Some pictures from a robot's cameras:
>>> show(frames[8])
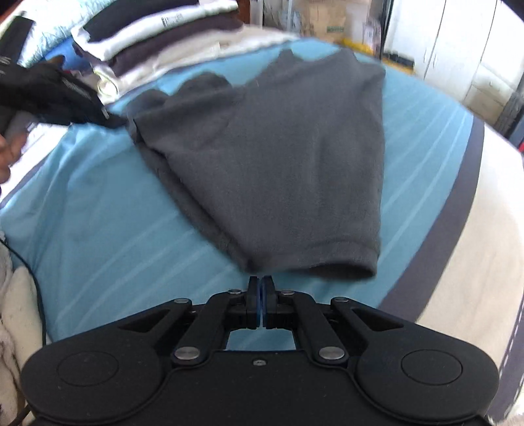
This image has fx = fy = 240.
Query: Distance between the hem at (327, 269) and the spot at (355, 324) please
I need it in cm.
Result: roughly 9.2 centimeters
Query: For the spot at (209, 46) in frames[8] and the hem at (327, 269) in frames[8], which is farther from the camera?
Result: the spot at (209, 46) in frames[8]
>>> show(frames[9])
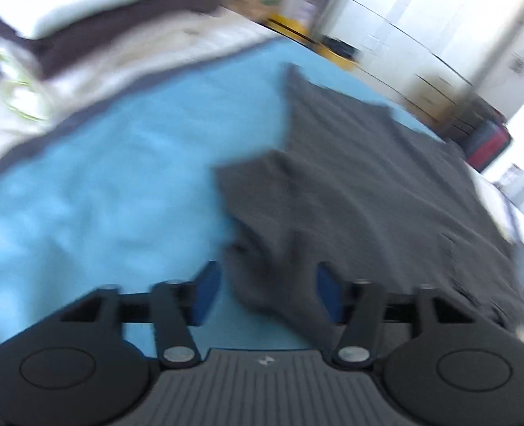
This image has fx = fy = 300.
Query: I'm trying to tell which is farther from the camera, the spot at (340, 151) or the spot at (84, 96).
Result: the spot at (340, 151)
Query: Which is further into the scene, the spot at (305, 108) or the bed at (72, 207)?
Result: the spot at (305, 108)
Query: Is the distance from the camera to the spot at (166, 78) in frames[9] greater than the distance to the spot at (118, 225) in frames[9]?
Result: yes
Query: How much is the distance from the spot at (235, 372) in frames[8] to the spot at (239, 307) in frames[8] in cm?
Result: roughly 4.3 centimeters
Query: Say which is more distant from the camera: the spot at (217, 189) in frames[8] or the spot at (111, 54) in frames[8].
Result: the spot at (111, 54) in frames[8]
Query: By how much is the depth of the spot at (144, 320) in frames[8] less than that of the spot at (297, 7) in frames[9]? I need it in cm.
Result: 143.0 centimeters
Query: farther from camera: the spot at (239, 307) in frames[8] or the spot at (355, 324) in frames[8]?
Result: the spot at (239, 307) in frames[8]
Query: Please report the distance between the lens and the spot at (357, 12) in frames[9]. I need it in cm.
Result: roughly 137.3 centimeters
